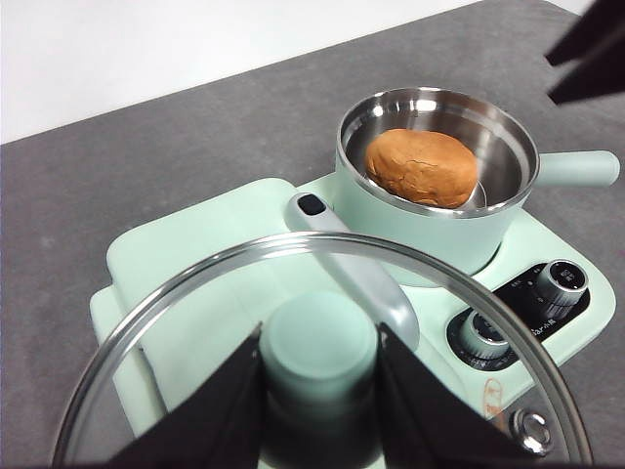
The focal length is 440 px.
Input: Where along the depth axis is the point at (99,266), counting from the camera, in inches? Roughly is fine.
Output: 17in.
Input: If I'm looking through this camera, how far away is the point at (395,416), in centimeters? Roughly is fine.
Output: 9cm.
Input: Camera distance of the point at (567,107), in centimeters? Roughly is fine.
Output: 64cm.
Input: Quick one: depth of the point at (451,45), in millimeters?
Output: 754mm.
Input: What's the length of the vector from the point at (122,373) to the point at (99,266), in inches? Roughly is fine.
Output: 7in.
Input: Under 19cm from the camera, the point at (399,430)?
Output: Yes.
